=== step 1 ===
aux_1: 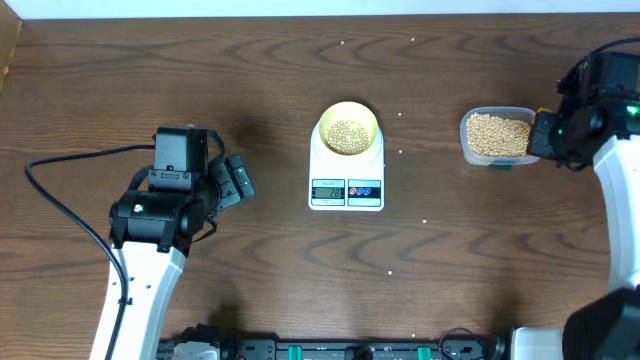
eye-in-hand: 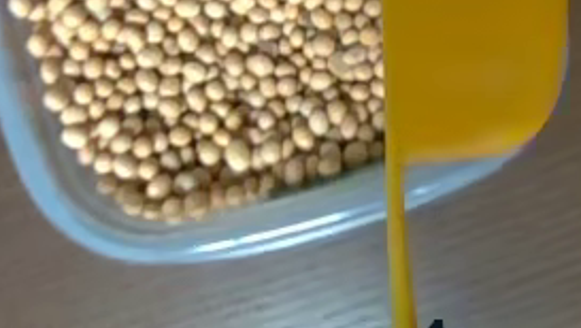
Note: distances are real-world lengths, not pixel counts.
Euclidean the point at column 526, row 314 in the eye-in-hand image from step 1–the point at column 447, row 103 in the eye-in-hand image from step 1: 0.182 m
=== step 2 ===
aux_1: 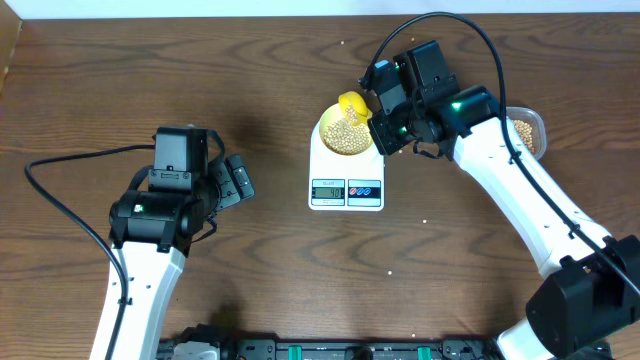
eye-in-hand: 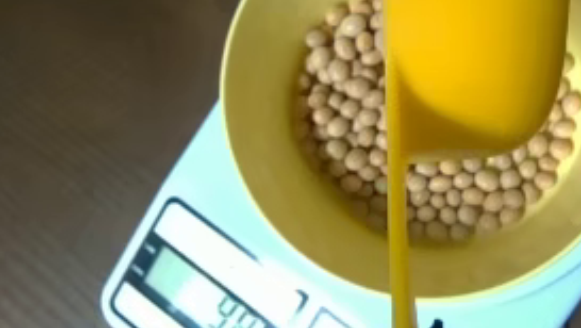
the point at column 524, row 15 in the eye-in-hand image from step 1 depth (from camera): 0.103 m
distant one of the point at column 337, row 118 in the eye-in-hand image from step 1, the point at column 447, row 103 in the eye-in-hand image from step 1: The point at column 337, row 118 in the eye-in-hand image from step 1
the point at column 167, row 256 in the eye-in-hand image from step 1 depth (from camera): 0.205 m
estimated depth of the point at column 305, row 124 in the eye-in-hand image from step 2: 0.229 m
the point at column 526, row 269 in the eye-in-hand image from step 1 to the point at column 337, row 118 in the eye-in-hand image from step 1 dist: 0.104 m
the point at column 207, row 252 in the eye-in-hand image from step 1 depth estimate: 0.203 m
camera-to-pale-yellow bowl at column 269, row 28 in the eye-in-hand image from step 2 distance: 0.215 m
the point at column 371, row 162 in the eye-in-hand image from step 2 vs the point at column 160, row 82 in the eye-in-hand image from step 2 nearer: The point at column 371, row 162 in the eye-in-hand image from step 2
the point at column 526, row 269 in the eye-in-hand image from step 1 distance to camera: 0.257 m
